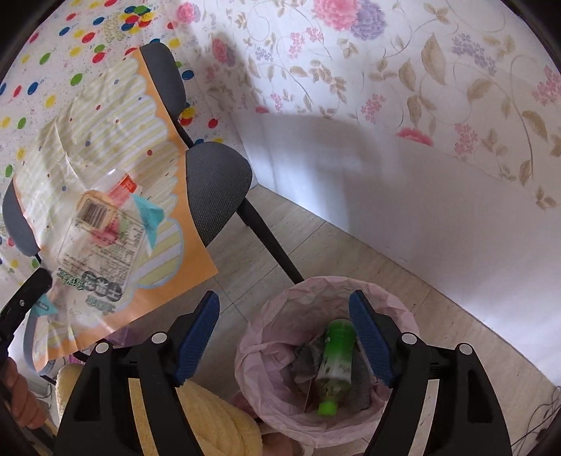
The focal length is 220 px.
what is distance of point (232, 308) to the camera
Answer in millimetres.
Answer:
Somewhere near 676 millimetres.
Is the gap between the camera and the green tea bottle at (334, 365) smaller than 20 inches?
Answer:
Yep.
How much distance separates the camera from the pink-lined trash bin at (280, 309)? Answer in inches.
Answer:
The pink-lined trash bin at (280, 309) sits about 13.6 inches away.
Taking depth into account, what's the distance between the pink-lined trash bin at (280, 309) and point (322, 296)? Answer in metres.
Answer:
Around 0.074 metres.
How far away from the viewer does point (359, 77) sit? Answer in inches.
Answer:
11.9 inches from the camera.
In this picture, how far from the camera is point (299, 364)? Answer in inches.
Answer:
About 14.3 inches.
